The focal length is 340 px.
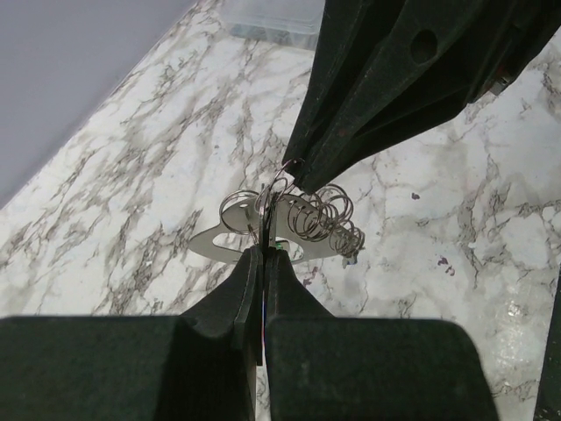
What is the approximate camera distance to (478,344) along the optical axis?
0.291 m

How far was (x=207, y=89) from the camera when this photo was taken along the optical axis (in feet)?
1.846

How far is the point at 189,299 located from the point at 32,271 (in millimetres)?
243

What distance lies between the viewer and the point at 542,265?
0.311m

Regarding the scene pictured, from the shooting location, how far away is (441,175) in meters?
0.381

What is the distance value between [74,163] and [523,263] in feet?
2.028

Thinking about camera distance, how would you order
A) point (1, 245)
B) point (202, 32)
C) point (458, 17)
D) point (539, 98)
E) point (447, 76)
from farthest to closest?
point (202, 32), point (1, 245), point (539, 98), point (447, 76), point (458, 17)

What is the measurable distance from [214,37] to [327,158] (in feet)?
1.993

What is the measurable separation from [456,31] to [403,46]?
0.050 feet

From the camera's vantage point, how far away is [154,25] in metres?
0.682

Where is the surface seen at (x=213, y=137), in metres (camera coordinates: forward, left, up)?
(0.500, 0.102, 0.113)

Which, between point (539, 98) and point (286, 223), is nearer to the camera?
point (286, 223)

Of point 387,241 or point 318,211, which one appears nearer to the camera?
point 318,211

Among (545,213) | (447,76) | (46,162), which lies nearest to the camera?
(447,76)

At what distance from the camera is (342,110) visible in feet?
0.417

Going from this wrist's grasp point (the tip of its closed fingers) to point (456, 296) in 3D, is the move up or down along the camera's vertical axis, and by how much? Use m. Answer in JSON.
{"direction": "down", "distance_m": 0.057}

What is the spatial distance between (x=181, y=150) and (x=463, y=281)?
0.399m

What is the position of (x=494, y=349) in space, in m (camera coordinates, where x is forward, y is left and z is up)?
(0.286, -0.178, -0.113)

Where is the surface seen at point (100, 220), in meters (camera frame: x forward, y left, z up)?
(0.470, 0.252, -0.008)

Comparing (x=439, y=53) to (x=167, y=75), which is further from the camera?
(x=167, y=75)

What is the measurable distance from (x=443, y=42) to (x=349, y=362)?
0.306 feet

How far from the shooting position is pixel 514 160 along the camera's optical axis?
0.370 metres

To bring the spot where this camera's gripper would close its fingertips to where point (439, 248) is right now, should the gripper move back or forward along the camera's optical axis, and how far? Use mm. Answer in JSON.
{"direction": "forward", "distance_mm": 191}

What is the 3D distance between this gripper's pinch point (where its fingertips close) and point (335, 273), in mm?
217

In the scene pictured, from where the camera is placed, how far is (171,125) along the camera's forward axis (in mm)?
537

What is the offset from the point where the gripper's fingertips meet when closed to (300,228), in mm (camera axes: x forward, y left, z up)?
(26, -15, 12)

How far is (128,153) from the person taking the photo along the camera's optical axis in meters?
0.528
